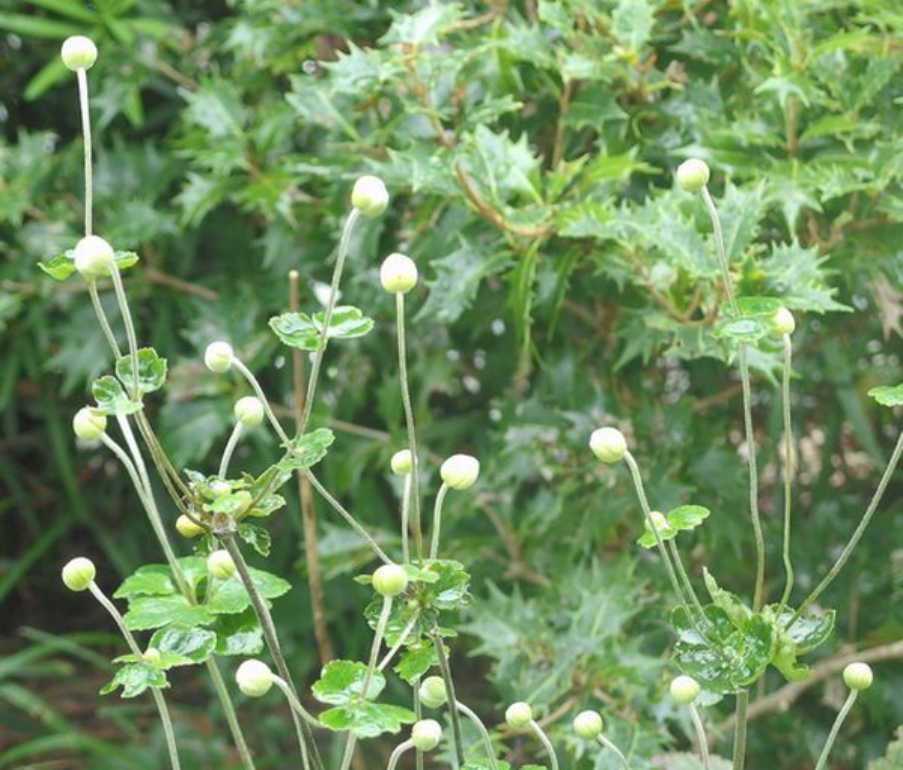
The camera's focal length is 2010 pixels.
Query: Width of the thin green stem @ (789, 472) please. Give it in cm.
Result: 0.2 cm
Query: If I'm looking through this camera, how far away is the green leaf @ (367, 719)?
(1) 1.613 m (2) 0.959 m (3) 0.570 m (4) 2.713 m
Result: (3)
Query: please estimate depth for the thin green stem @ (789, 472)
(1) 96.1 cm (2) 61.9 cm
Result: (2)
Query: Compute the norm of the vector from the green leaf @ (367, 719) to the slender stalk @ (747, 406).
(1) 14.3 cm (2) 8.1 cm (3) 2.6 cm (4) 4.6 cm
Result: (1)
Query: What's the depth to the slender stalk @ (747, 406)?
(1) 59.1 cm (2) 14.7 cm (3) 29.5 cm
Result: (1)
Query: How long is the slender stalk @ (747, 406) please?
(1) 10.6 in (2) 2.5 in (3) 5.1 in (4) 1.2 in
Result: (3)
